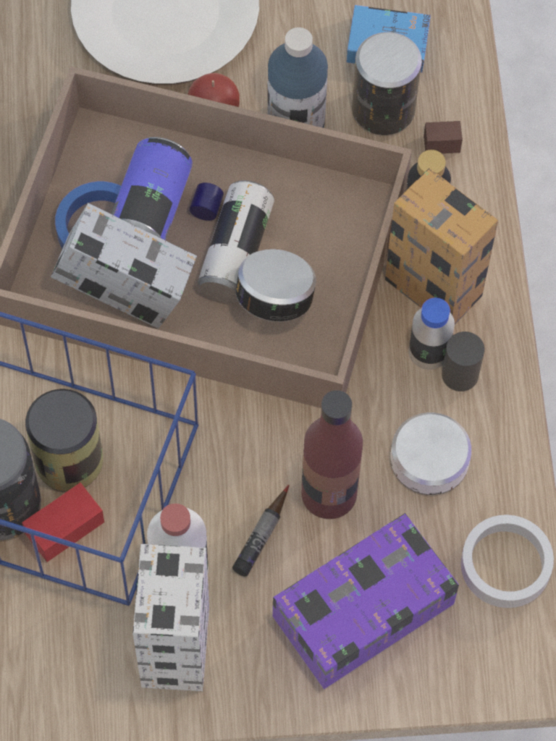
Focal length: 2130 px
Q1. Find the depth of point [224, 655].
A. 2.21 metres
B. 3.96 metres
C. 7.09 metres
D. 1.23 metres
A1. A

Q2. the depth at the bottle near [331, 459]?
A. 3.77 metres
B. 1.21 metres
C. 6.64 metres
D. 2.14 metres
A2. D

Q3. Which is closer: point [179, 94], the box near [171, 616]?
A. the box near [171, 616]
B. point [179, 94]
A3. A

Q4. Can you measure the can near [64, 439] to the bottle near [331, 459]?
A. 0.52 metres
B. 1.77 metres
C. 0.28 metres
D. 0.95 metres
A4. C

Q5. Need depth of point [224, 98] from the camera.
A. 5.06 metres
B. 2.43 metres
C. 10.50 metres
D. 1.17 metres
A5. B

